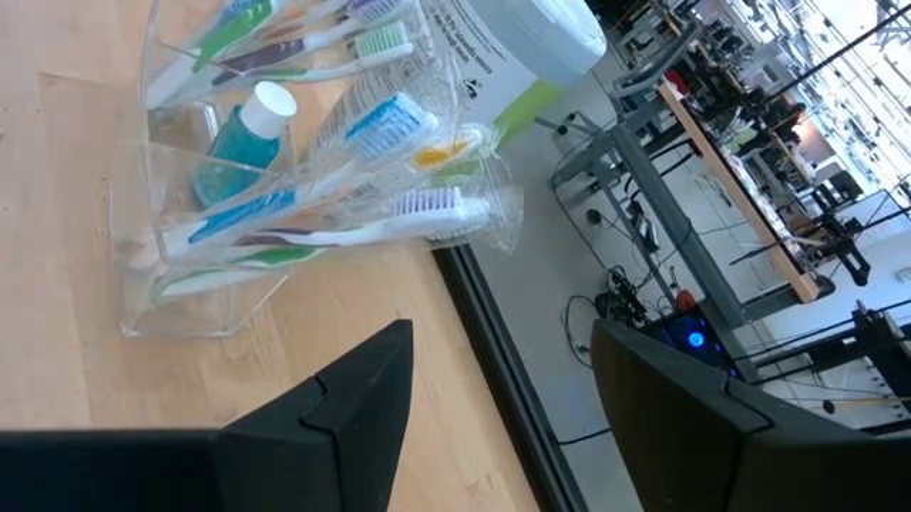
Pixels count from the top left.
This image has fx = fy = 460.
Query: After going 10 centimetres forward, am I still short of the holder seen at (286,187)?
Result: No
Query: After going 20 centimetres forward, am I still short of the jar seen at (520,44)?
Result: No
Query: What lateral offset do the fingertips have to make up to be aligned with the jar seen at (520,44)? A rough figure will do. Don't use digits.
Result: Right: two centimetres
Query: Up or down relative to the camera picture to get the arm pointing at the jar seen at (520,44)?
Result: Up
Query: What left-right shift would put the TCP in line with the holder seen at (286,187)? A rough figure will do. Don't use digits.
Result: Left: seven centimetres
